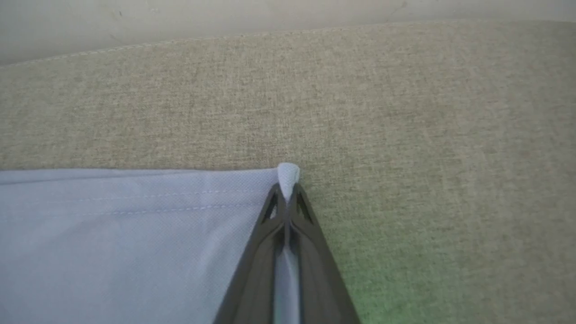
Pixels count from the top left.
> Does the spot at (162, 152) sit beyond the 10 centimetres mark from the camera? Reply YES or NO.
YES
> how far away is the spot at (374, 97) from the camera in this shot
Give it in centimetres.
13.9
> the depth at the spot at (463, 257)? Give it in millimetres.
111
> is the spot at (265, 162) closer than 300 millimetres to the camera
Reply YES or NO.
YES
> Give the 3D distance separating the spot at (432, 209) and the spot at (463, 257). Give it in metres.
0.028
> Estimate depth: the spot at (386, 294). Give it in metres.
0.105
